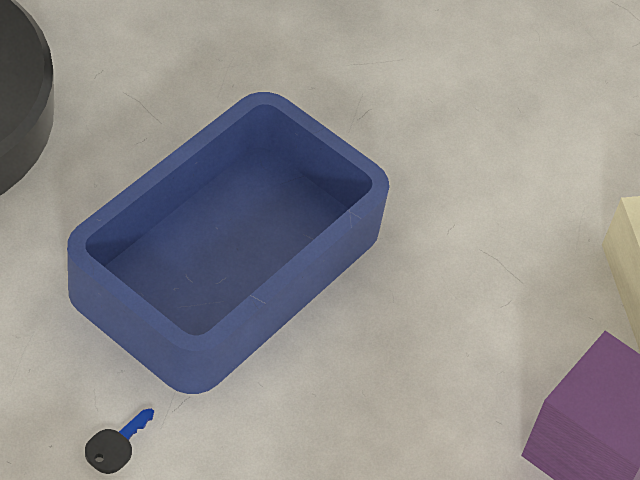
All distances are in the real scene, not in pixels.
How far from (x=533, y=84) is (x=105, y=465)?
31.3cm

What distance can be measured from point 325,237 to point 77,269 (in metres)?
0.111

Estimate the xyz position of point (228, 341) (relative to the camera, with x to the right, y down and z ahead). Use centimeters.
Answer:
(-3.9, 4.3, 69.6)

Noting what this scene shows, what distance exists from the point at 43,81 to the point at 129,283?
107 mm

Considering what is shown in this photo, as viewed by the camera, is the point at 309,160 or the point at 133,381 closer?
the point at 133,381

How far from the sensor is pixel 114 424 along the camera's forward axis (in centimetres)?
70.1

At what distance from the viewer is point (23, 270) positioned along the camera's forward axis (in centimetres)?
74.4

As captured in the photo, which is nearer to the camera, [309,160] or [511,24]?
[309,160]

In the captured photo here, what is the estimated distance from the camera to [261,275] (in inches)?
29.64

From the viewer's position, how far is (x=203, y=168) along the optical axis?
2.517ft

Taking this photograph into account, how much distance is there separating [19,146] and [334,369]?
0.178 m

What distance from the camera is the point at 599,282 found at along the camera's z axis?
77.5cm

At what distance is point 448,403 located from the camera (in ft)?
2.381

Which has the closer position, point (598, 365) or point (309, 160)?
point (598, 365)

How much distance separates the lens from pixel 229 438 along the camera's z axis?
2.307 feet

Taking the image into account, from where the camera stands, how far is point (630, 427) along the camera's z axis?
2.207 feet

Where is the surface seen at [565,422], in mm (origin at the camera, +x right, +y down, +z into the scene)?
(102, 76, 676)

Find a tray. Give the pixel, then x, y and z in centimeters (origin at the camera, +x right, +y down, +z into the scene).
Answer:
(225, 240), at (-4.4, 0.0, 76.3)
